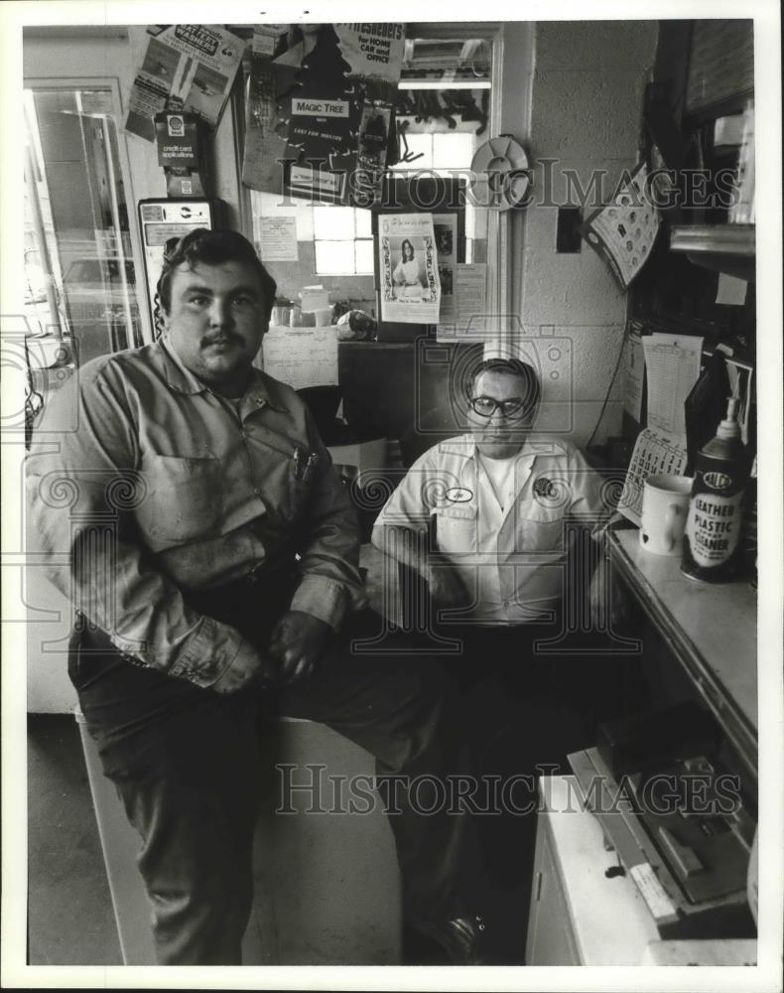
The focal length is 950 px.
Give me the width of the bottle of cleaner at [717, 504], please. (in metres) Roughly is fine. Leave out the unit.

0.07

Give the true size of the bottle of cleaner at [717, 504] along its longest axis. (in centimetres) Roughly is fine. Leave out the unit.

23

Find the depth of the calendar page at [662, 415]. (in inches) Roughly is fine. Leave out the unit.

52

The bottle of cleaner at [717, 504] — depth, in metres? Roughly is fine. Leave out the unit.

1.15

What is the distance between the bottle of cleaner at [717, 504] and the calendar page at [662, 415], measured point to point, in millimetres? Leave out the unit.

204

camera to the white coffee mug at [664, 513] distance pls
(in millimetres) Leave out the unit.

1233

